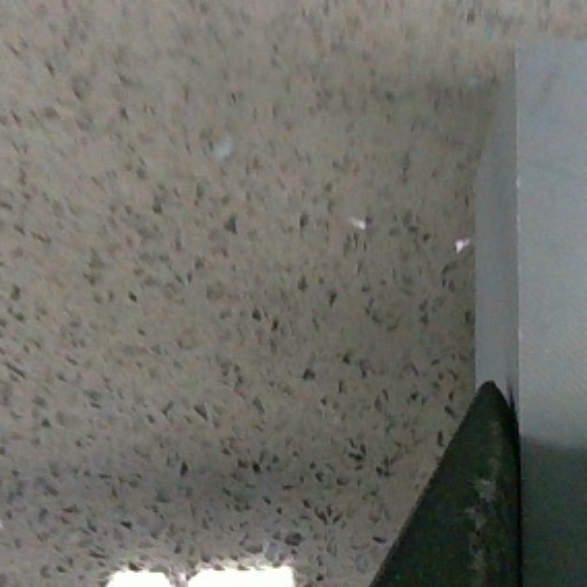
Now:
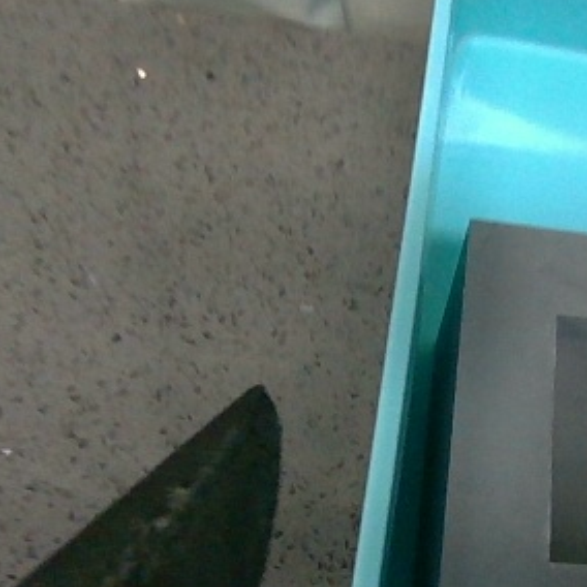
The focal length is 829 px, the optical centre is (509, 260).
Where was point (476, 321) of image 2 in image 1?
moved
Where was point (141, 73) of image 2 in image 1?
out of view
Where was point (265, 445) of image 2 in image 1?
on the gripper
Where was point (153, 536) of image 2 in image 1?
on the gripper
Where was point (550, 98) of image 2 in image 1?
out of view
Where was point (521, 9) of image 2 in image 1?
out of view
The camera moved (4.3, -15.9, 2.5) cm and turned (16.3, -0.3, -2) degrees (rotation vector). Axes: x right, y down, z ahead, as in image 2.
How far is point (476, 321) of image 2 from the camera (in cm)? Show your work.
In image 1: it moved, so can't triangulate
Depth by eye ≈ 16.9 cm
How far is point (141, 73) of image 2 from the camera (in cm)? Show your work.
In image 1: out of view, so can't triangulate
Depth by eye ≈ 28.0 cm
